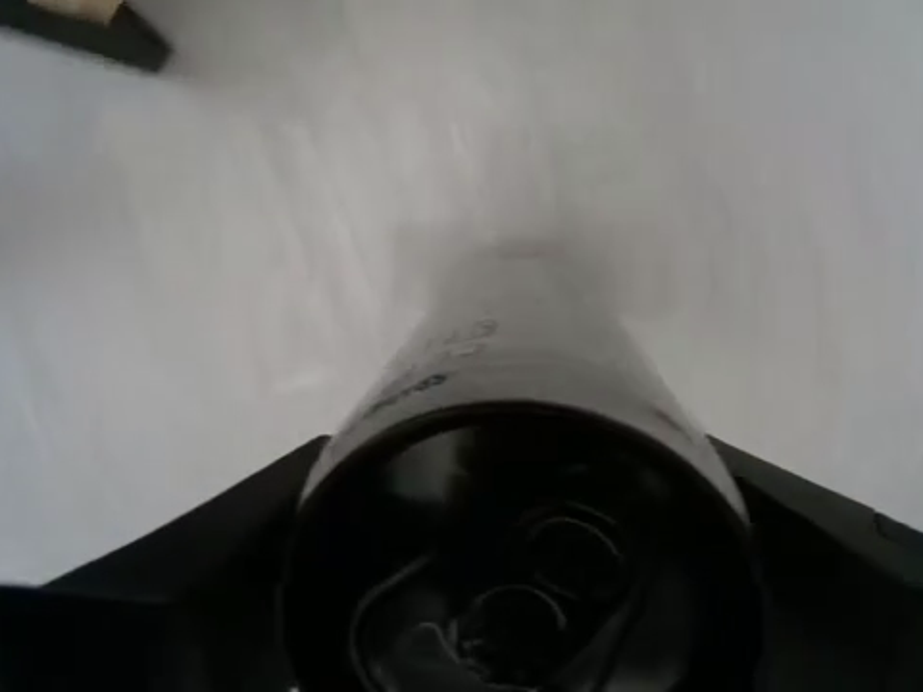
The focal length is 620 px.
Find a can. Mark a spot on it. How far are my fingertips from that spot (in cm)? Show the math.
Where the fingertips would meet: pixel (505, 460), depth ~ 11.0 cm
Can: pixel (522, 556), depth ~ 7.3 cm
Forward = object depth - fingertip depth = 7.3 - 11.0 = -3.7 cm
Right of the fingertips ~ -0.1 cm
Down from the fingertips ~ 0.5 cm
Straight-line distance = sqrt(forward**2 + right**2 + down**2) = sqrt((-3.7)**2 + (-0.1)**2 + 0.5**2) = 3.7 cm
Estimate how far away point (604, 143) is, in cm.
19.8
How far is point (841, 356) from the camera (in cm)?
20.6
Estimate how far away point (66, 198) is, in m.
0.22
